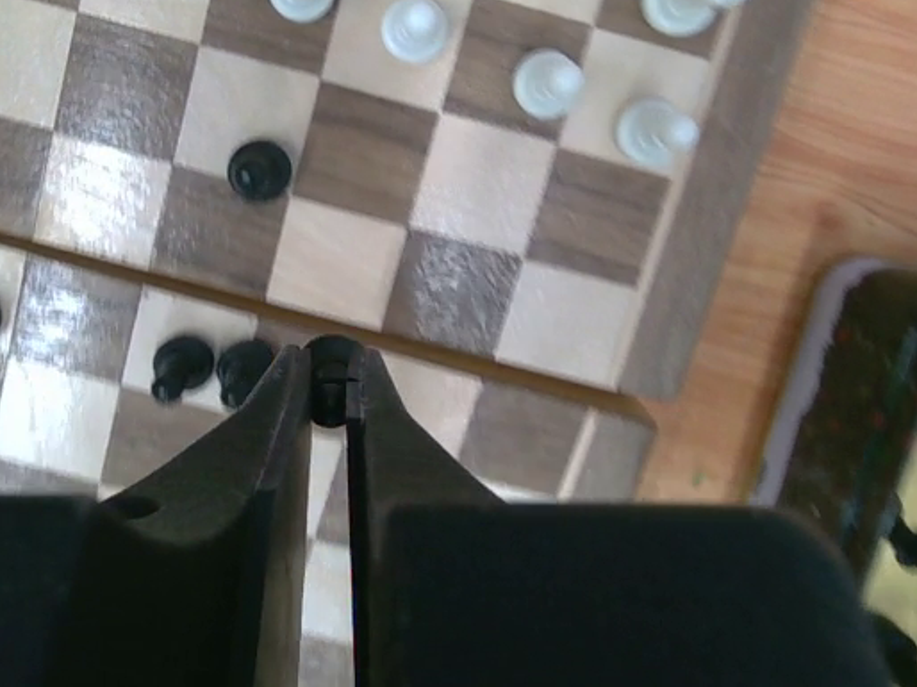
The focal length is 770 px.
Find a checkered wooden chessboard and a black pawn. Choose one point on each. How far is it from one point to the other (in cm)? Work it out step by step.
Checkered wooden chessboard: pixel (22, 104), depth ~ 19.0 cm
Black pawn: pixel (184, 357), depth ~ 19.8 cm
Difference in the image plane ~ 7.5 cm
Depth difference = 19.8 - 19.0 = 0.8 cm
Distance = sqrt(difference in the image plane**2 + depth difference**2) = sqrt(7.5**2 + 0.8**2) = 7.5 cm
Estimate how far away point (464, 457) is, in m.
0.209
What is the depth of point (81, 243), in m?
0.196
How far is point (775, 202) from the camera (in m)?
0.223
